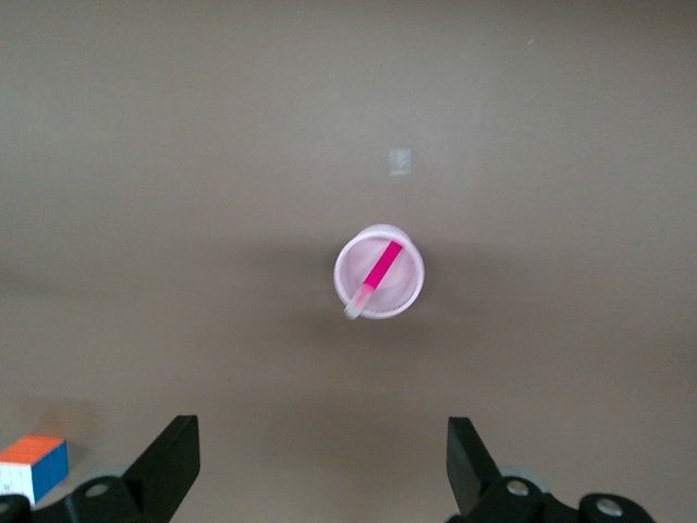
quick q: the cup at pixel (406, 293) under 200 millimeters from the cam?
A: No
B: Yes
A: No
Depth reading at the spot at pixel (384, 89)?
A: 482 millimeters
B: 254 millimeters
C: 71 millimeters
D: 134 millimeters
A: 482 millimeters
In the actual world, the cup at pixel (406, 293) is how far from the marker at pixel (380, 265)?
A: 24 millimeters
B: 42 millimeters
B: 42 millimeters
